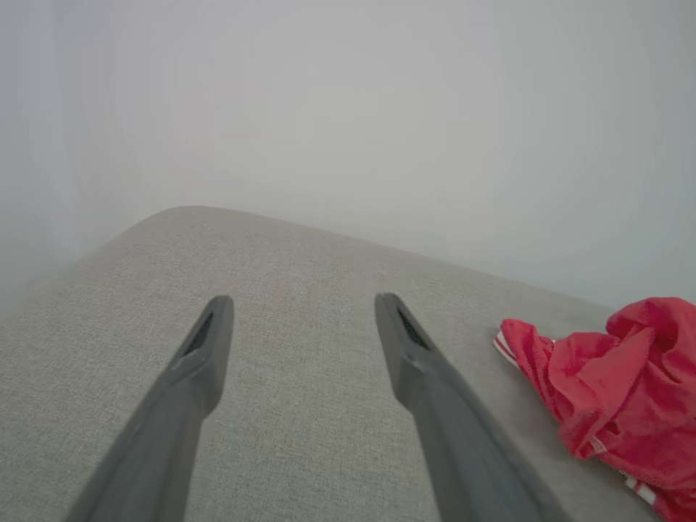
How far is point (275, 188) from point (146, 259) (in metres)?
0.329

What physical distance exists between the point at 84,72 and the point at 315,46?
1.398 feet

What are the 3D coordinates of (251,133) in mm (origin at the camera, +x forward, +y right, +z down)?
(608, -170, -226)

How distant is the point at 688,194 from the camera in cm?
63.5

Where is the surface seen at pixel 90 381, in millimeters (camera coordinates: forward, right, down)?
(225, -176, 83)

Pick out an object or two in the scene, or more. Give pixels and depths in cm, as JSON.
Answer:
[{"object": "garment", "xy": [634, 391], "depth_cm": 24.7}]

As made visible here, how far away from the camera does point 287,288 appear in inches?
14.30

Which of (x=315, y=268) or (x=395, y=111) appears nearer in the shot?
(x=315, y=268)

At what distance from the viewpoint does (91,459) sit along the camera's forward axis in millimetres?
189

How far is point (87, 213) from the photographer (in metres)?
0.706

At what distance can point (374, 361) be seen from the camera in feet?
0.997

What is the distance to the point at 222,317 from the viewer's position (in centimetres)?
9.1

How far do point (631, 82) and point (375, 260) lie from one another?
480 millimetres

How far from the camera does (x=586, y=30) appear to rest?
526 millimetres

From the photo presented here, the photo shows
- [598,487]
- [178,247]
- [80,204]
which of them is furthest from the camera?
[80,204]

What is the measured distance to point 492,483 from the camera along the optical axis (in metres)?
0.057

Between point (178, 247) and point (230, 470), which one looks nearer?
point (230, 470)

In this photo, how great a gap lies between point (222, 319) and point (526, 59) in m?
0.626
